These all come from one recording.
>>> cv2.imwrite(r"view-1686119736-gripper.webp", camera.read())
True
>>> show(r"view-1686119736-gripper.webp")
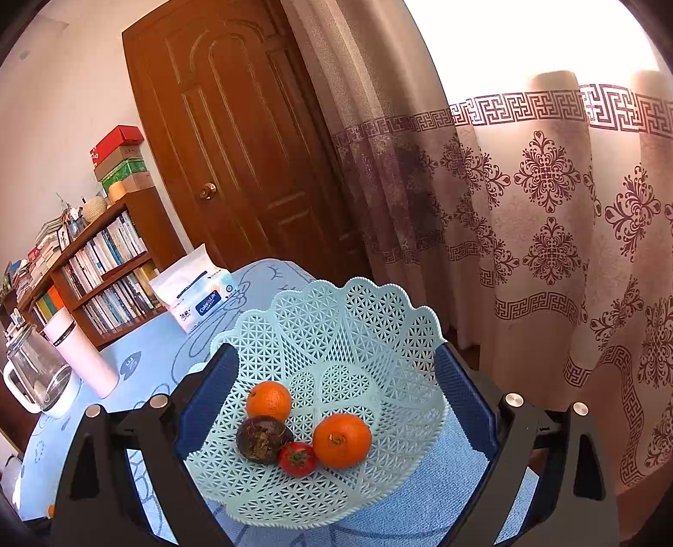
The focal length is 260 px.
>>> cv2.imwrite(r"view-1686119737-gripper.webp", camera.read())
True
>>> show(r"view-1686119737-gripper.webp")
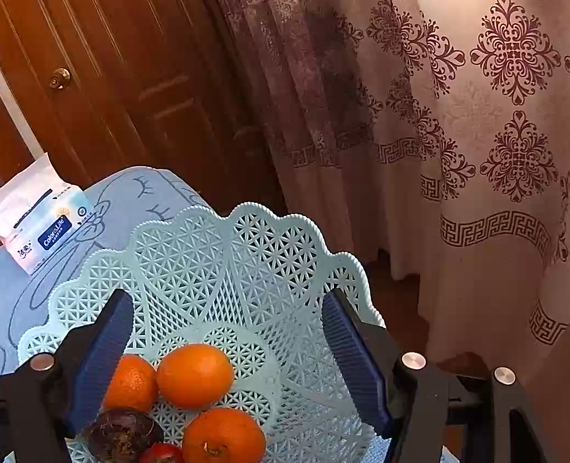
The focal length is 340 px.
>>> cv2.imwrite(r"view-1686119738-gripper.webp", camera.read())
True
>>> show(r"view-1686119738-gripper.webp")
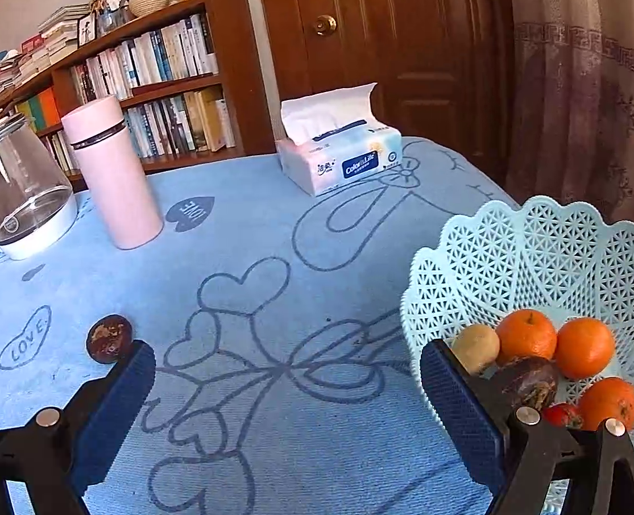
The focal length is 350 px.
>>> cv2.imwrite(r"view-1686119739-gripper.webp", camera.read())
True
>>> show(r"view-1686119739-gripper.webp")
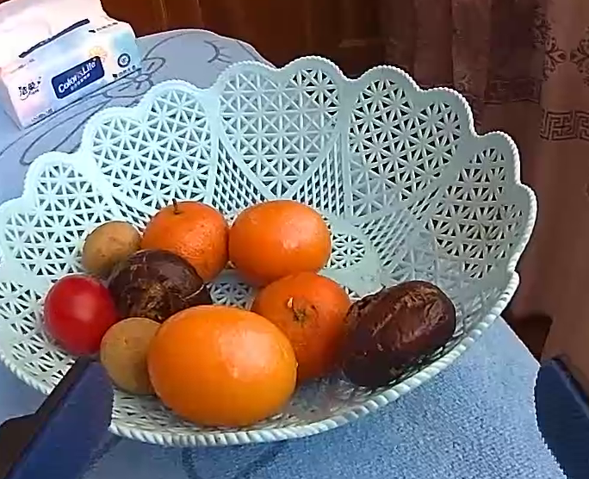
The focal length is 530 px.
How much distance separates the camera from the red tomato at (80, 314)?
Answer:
around 17.3 cm
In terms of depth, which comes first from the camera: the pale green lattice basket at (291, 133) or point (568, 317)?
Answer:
the pale green lattice basket at (291, 133)
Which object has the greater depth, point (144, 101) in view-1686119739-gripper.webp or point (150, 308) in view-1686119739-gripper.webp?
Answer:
point (144, 101) in view-1686119739-gripper.webp
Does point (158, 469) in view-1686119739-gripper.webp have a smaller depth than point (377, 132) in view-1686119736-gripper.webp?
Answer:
yes
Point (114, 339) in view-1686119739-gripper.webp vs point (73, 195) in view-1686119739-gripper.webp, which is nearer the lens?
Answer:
point (114, 339) in view-1686119739-gripper.webp
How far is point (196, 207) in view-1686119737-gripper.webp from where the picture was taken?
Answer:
around 21.6 cm
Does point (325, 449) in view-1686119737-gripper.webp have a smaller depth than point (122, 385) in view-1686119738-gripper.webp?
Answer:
no
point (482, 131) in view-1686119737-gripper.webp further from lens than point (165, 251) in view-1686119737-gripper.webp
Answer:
yes
